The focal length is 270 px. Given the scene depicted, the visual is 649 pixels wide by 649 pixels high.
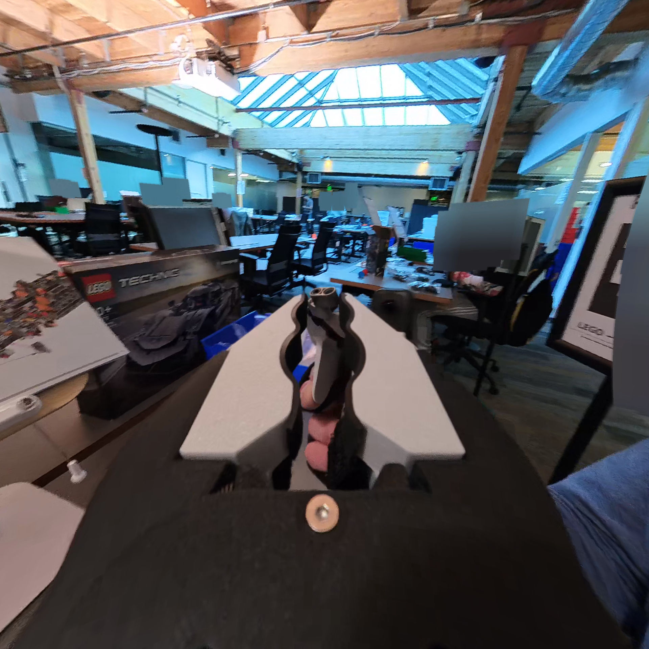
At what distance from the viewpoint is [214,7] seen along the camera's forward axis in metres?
3.571

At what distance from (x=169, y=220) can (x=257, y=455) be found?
0.822 meters

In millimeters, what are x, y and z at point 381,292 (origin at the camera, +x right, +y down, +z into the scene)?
(62, -35, 300)

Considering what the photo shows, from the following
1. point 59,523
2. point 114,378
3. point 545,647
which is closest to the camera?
point 545,647

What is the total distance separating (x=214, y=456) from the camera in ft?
0.204

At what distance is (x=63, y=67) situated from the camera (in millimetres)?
4602

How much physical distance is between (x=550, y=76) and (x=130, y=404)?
4.605 meters

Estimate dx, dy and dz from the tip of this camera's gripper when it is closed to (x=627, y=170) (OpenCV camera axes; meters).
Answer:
(3.214, -1.619, 2.740)

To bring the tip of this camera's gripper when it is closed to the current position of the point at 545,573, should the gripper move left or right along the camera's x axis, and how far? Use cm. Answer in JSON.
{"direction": "right", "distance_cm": 3.6}

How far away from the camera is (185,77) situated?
3555 millimetres

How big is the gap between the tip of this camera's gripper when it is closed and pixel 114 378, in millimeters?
486

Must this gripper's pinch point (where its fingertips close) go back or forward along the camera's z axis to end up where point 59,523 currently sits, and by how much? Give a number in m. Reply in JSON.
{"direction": "forward", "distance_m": 0.167}

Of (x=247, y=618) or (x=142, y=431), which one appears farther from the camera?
(x=142, y=431)

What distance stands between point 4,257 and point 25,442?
0.295m

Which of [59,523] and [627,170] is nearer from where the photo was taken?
[59,523]

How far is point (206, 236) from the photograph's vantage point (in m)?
0.842

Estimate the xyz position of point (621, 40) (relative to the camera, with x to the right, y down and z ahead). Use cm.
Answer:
(292.9, -280.9, 268.9)

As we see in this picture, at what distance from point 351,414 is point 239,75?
549.6 centimetres

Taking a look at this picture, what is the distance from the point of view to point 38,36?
13.631ft

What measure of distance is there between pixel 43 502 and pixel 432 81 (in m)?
6.647

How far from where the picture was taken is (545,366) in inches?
96.48

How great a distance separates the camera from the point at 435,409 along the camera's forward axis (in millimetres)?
73

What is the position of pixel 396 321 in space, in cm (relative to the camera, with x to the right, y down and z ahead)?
(7.7, -0.3, 29.2)

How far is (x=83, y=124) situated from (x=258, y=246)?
5.186 m

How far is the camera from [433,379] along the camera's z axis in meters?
0.082

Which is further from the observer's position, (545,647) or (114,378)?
(114,378)

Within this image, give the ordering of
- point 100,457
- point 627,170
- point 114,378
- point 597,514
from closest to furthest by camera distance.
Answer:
point 597,514
point 100,457
point 114,378
point 627,170
